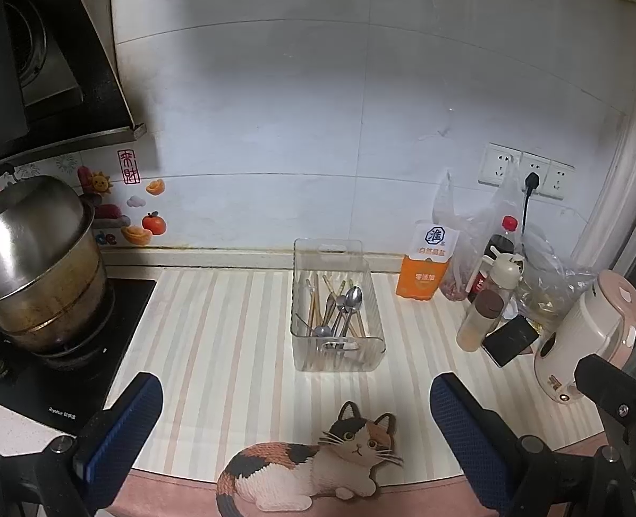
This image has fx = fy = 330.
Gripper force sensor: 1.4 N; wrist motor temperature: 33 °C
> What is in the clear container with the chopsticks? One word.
Spoons
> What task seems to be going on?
Tidying a kitchen counter
> how far behind the domed lid at (31, 265), depth-wise, is the black phone at (510, 340)? I need it in cm. Format: JSON
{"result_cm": 25.9}
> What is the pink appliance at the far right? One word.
Kettle
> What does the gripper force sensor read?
1.4 N
